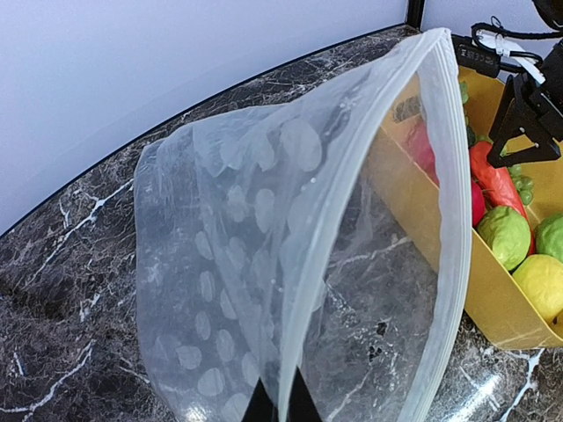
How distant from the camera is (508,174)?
0.884 feet

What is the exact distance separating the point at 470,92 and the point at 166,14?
0.44 metres

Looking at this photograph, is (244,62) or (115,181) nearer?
(115,181)

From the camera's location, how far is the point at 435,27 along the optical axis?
0.58m

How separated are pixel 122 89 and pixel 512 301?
55.0 centimetres

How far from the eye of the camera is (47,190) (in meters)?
0.44

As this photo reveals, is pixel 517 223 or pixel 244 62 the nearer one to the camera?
pixel 517 223

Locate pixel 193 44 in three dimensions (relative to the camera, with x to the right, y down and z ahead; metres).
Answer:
(-0.129, -0.270, 0.424)

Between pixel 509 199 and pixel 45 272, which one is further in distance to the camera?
pixel 45 272

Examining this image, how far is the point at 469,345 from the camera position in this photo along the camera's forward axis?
246 mm

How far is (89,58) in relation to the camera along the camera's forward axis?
0.34 meters

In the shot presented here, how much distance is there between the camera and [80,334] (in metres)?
0.30

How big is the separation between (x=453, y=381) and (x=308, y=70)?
514 mm

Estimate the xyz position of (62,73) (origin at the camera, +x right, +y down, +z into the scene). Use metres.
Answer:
(-0.310, -0.202, 0.333)

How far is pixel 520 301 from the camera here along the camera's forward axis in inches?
6.42

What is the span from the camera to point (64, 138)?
1.320 feet

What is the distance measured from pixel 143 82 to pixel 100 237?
0.25 m

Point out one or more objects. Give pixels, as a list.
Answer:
- bag [229,264]
- zipper [450,176]
